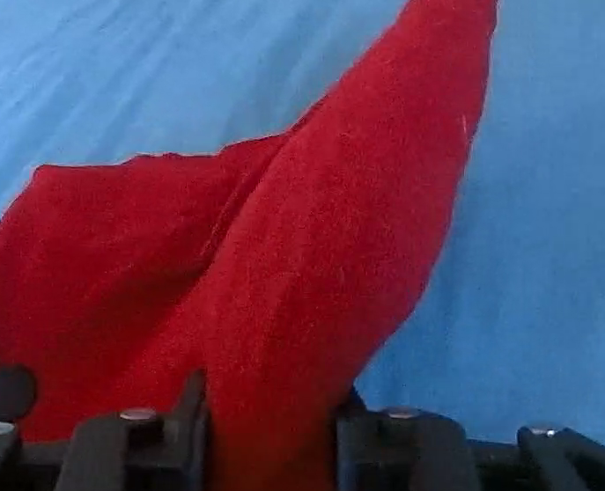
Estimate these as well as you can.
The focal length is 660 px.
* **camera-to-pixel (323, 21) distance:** 458 mm
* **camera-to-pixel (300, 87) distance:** 414 mm
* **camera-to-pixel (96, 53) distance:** 576 mm
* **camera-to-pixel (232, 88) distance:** 446 mm
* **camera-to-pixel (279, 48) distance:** 457 mm
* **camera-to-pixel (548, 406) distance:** 225 mm
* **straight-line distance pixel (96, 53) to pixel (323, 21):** 240 mm
